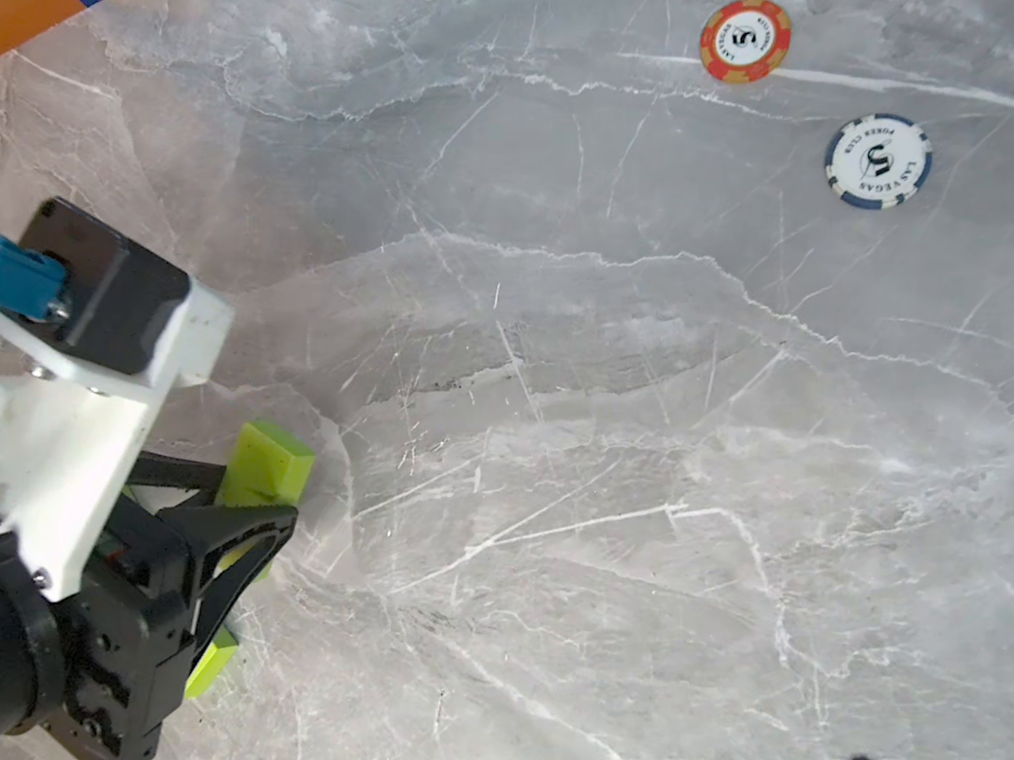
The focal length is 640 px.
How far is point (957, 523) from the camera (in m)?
0.239
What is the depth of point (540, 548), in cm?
28.1
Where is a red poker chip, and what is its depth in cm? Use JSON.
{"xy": [746, 41], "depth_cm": 29.7}
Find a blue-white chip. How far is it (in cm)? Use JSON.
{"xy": [875, 161], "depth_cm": 27.0}
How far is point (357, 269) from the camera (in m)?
0.338
